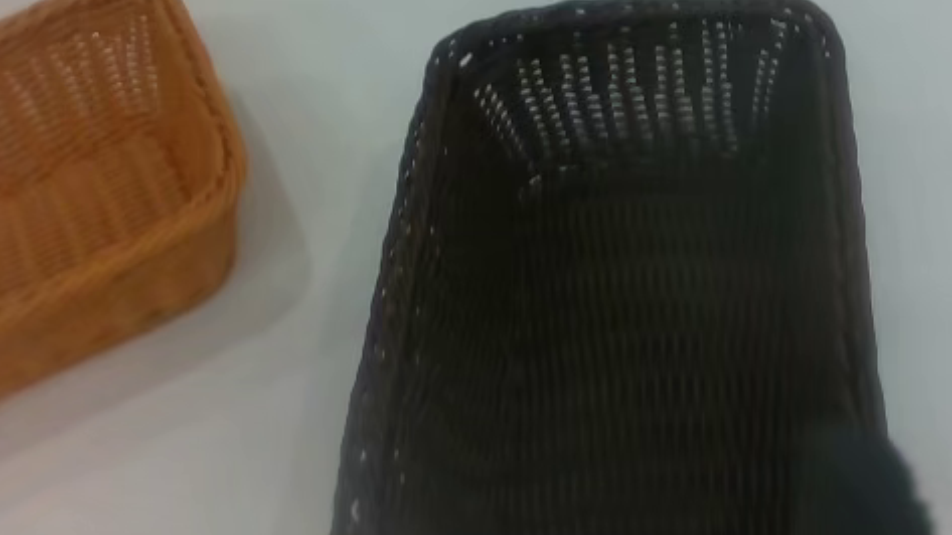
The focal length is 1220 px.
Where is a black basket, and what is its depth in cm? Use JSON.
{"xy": [624, 314], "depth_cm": 55.4}
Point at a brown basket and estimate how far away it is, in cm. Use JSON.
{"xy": [65, 171], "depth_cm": 66.4}
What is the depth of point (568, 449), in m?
0.516
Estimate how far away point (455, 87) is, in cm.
56.6
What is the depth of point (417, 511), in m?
0.454
